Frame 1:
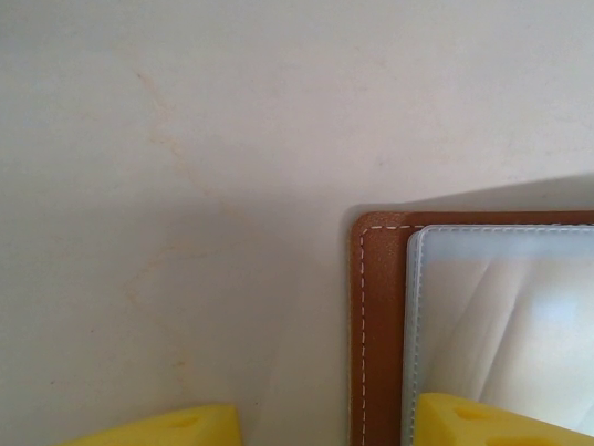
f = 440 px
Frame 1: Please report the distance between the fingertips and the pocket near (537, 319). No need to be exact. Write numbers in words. Five centimetres
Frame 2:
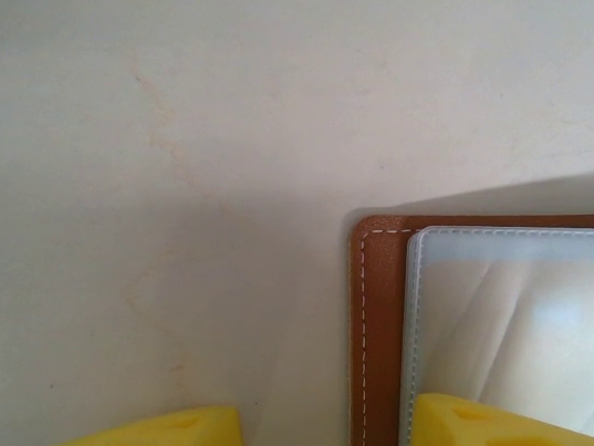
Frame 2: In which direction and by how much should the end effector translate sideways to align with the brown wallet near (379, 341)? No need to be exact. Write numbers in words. Right: one centimetre
